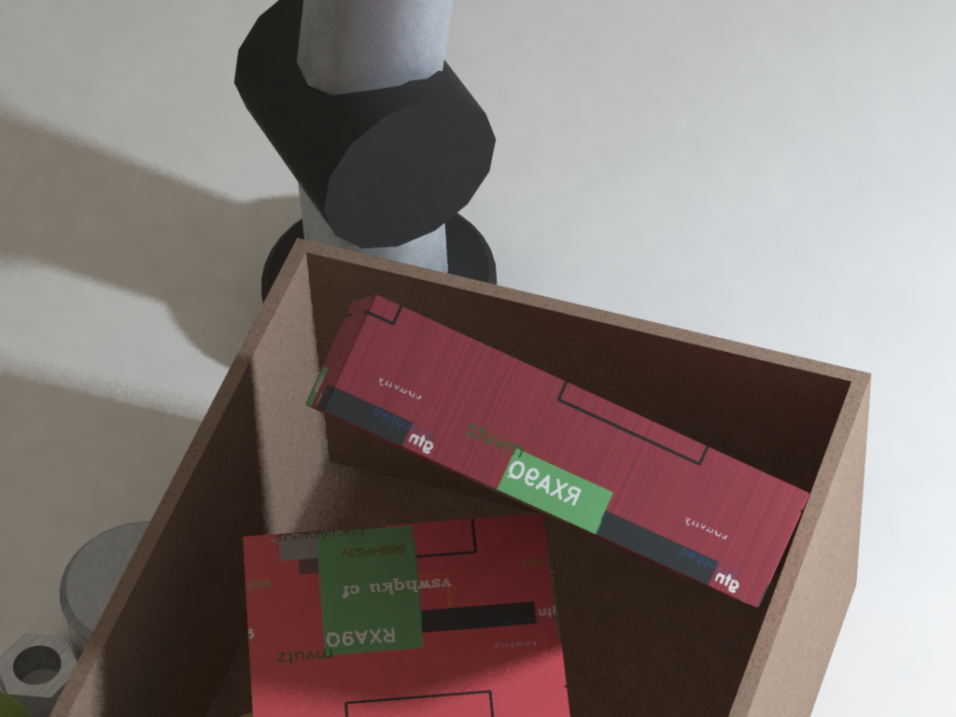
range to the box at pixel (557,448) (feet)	5
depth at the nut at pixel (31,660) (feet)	6
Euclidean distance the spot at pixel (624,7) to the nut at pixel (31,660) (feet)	2
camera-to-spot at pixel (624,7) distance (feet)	7
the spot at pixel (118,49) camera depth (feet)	7
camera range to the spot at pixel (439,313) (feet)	6
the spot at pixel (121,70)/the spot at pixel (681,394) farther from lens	spot at pixel (121,70)
